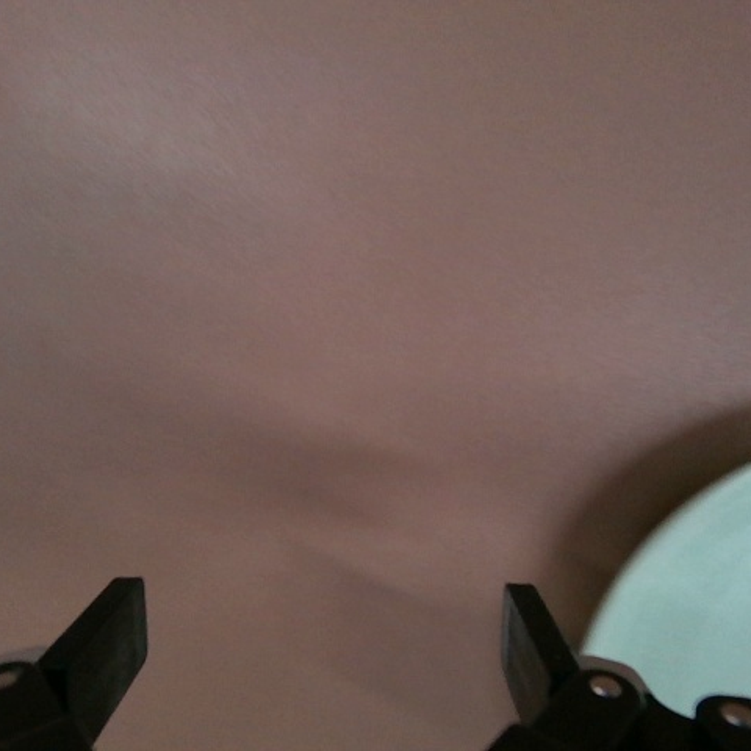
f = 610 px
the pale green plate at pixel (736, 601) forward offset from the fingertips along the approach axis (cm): 3.9
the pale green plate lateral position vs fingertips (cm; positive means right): +13.7
